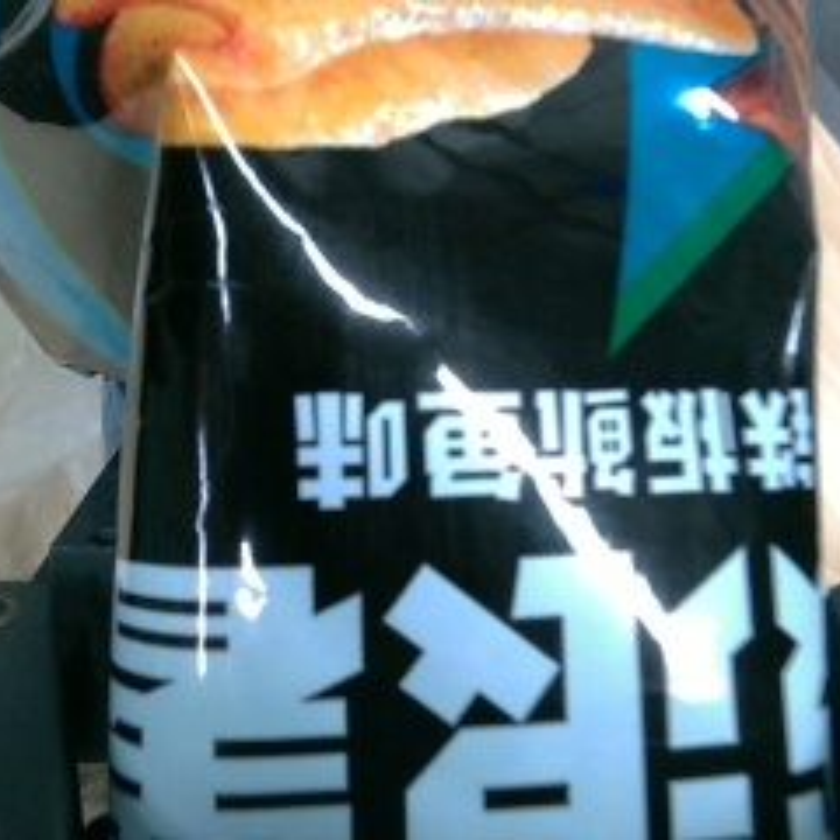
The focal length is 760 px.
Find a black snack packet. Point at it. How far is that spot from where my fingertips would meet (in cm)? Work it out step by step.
Where the fingertips would meet: pixel (391, 463), depth ~ 11.2 cm
Black snack packet: pixel (470, 628), depth ~ 5.9 cm
Forward = object depth - fingertip depth = 5.9 - 11.2 = -5.3 cm
Right of the fingertips ~ 0.2 cm
Down from the fingertips ~ 1.0 cm
Straight-line distance = sqrt(forward**2 + right**2 + down**2) = sqrt((-5.3)**2 + 0.2**2 + 1.0**2) = 5.4 cm
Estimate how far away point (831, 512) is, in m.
0.340
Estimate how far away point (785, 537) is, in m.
0.063
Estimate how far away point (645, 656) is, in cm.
6.0
